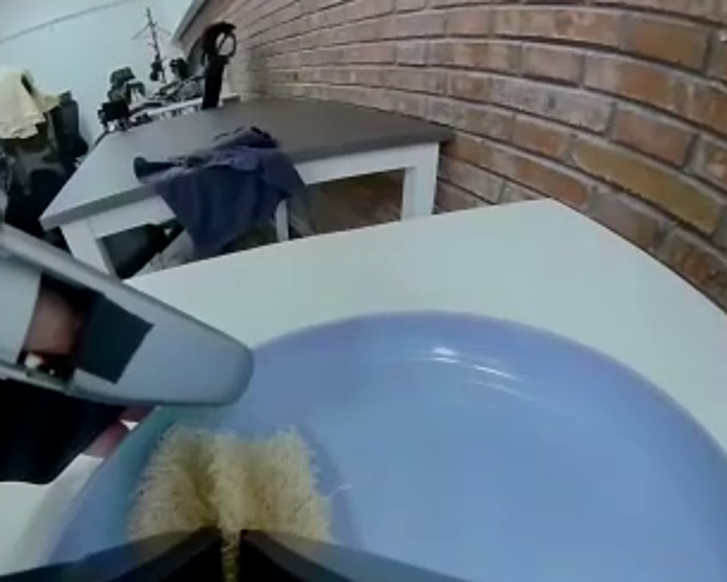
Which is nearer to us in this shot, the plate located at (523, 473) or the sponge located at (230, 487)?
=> sponge
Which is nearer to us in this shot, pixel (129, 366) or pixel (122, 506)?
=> pixel (129, 366)
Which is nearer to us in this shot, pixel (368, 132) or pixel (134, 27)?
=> pixel (368, 132)
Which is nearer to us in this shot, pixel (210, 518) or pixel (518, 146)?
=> pixel (210, 518)
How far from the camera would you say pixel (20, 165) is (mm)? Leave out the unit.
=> 940
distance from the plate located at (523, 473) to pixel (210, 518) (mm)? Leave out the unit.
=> 125
